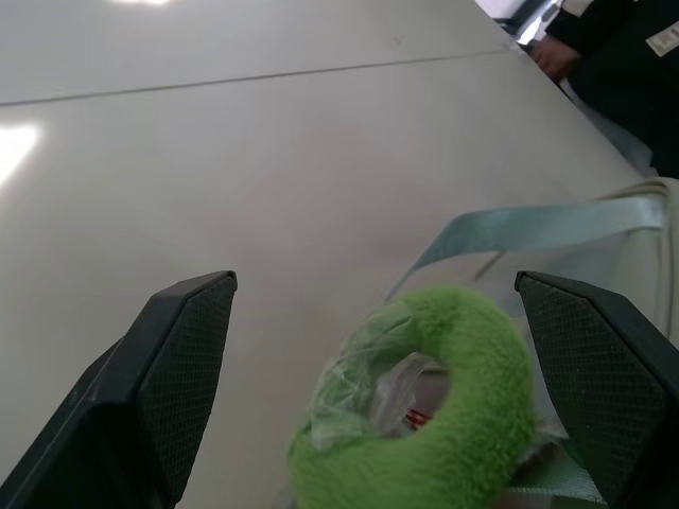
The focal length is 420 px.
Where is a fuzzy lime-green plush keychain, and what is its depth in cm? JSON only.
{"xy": [458, 461], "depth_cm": 9.7}
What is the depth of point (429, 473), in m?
0.096
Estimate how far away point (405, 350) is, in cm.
11.9
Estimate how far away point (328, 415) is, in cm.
11.9
